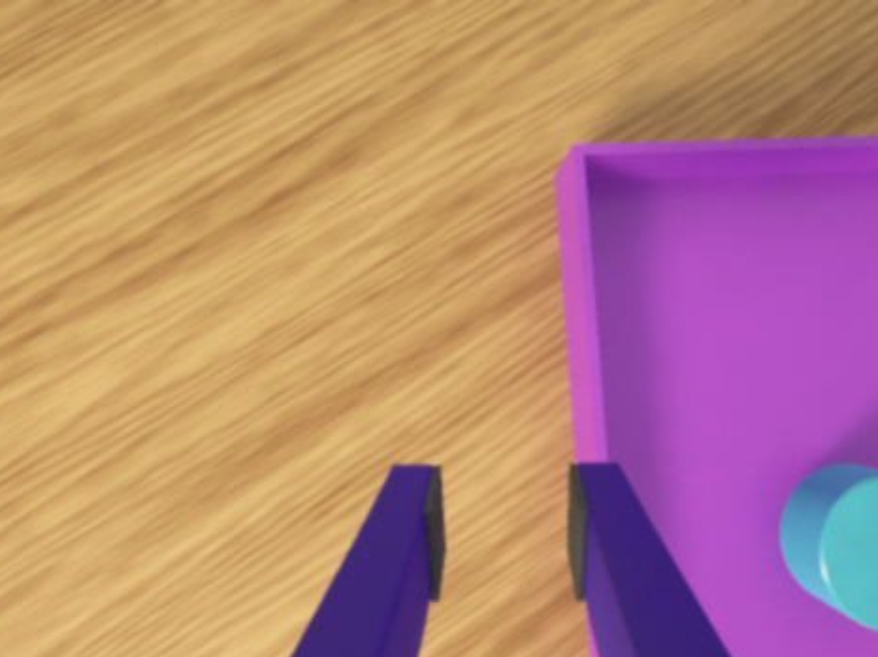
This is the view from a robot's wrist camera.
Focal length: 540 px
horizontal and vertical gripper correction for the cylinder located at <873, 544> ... 0.13 meters to the right; 0.06 meters down
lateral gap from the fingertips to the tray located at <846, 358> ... 0.14 meters to the right
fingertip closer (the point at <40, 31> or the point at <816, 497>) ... the point at <816, 497>
